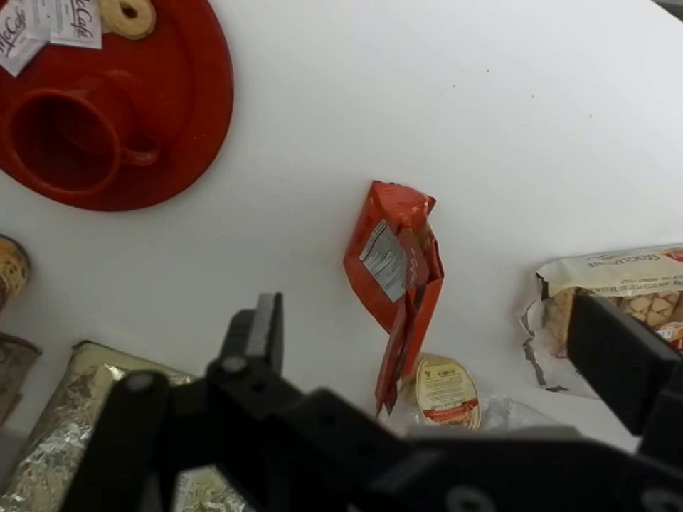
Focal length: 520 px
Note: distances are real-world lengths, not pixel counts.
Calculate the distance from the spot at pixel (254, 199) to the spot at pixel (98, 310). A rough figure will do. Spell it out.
Two hundred thirty-nine millimetres.
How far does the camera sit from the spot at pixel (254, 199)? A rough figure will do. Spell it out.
Five hundred forty-four millimetres.
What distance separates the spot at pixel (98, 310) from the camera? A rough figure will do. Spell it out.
Six hundred six millimetres.
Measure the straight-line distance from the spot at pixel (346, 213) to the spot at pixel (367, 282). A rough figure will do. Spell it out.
Seventy-nine millimetres.
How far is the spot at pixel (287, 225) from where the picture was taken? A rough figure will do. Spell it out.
Five hundred sixty-one millimetres.
